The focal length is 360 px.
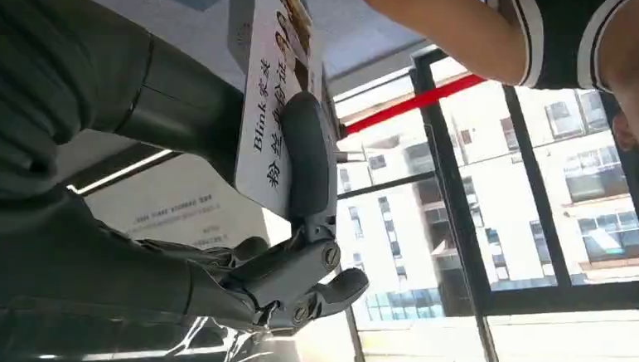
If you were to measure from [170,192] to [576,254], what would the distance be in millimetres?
3718

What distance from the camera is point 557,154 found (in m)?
2.920

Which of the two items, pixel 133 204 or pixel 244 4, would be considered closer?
pixel 244 4

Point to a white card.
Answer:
(274, 90)

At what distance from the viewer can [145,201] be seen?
12.752 ft

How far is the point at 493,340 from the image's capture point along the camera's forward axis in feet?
10.582

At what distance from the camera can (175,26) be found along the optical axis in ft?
6.496

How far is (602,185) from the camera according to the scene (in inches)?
109.25

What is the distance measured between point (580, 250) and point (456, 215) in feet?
3.087

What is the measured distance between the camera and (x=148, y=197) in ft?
12.662

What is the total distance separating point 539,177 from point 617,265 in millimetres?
832

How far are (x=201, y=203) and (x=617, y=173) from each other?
11.465ft

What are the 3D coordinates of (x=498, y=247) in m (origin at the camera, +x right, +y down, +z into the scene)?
(1.539, 0.568, 3.123)

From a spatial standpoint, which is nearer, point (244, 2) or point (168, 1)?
point (244, 2)

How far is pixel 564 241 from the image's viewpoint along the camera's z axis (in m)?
2.898

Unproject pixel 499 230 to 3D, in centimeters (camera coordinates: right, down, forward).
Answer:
(154.2, 42.4, 311.7)

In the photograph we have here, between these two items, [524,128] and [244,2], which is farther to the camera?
[524,128]

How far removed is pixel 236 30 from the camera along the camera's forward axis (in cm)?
130.5
